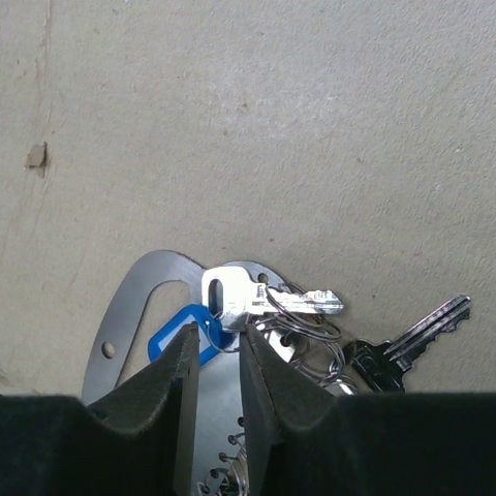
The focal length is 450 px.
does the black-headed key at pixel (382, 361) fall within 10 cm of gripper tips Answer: yes
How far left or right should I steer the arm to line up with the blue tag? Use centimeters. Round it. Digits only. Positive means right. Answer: -1
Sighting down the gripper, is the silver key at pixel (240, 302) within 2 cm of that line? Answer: yes
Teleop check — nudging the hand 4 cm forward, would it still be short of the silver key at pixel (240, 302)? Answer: no
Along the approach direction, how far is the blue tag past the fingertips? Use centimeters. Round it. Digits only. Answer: 2
